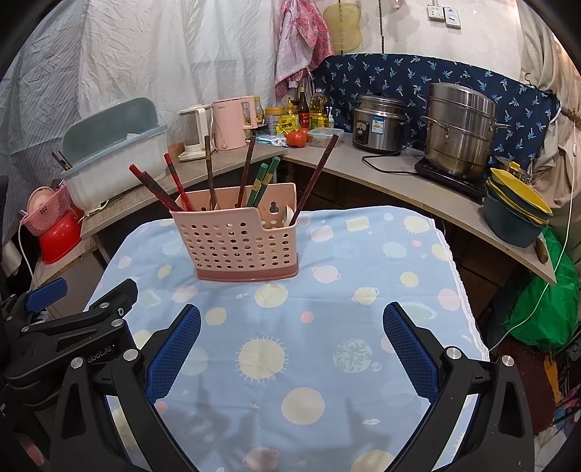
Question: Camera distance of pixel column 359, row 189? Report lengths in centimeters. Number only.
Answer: 77.3

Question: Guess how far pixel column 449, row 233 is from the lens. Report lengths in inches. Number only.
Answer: 22.7

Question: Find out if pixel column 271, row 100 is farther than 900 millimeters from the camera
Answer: yes

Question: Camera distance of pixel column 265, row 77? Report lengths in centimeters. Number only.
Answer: 99.0

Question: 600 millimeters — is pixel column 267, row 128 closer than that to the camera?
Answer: no

